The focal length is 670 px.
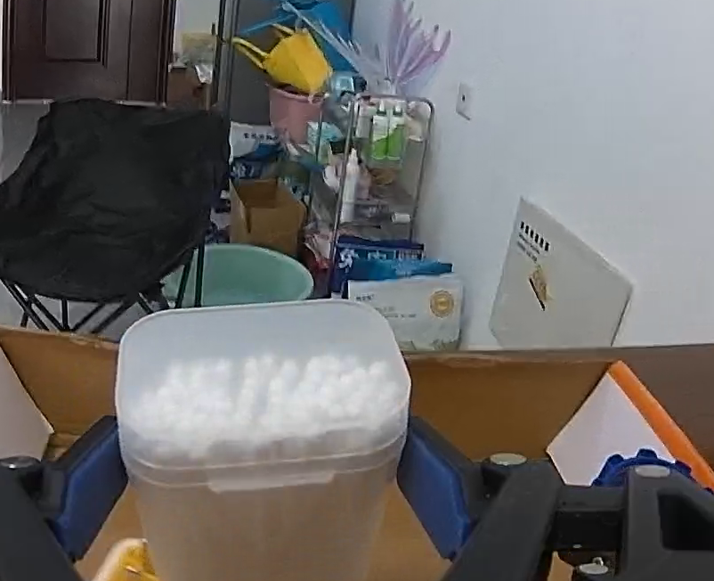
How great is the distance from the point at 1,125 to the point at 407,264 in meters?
2.80

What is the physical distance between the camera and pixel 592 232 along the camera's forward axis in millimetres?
1186

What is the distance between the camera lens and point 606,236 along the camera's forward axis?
114.2 cm

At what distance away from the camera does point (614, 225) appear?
1119 millimetres

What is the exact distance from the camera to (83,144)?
1.42 m

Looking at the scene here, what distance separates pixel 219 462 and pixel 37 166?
4.814ft

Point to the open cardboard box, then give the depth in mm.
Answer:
(37, 369), 287 mm

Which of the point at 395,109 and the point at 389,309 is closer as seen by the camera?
the point at 389,309

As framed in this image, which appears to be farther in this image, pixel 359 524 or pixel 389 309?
pixel 389 309

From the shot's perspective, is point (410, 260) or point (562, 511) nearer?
point (562, 511)

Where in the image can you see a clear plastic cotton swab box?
(263,431)

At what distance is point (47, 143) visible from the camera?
55.14 inches

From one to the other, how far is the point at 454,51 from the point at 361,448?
5.853ft

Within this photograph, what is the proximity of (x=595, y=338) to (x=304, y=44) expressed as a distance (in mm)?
1642

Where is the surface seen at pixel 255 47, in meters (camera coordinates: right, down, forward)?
(-0.381, -0.944, 2.454)

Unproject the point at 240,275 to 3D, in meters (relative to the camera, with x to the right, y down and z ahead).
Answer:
(-0.325, -0.041, 1.854)

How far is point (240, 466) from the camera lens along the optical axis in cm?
12.2

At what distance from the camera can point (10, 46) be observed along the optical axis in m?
3.75

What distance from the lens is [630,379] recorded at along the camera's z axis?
0.33 metres
